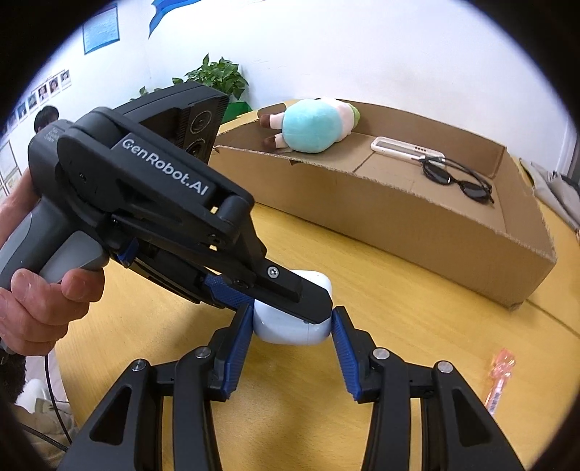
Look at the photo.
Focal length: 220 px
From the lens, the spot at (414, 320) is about 16.3 centimetres away.
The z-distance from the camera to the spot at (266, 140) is 35.6 centimetres.
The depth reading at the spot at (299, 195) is 22.3 centimetres.
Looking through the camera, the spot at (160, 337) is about 16.8 centimetres away.
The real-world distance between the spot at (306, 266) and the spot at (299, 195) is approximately 7.2 centimetres.
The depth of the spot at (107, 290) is 20.6 centimetres.
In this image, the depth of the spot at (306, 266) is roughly 21.1 centimetres.
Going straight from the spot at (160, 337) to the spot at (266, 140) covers 33.6 centimetres.
